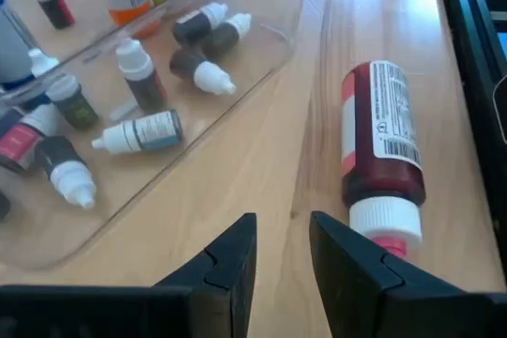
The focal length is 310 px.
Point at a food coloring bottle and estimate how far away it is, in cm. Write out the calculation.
Position in the image: (380, 132)
Opposite edges: (341, 160), (419, 158)
Span in pixels = √((419 - 341)² + (160 - 158)²) = 78 px
Physical span ≈ 3.4 cm
Distance from the camera = focal length · physical span / span in pixels = 310 · 3.4 / 78 = 13.5 cm
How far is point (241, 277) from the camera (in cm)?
7.2
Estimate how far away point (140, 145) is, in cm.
17.2
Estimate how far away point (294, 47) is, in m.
0.235
